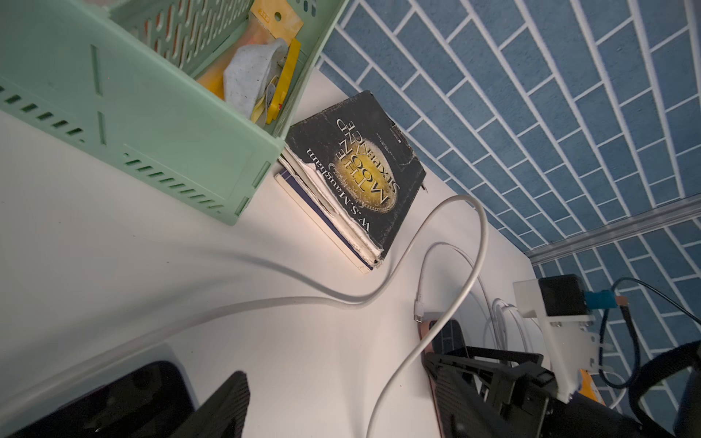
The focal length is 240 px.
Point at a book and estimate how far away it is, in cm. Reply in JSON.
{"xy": [356, 172], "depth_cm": 26.8}
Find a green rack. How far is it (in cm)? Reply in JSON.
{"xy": [100, 62], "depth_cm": 10.6}
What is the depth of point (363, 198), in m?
0.257
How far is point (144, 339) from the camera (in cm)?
13.3
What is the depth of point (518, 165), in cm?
48.0
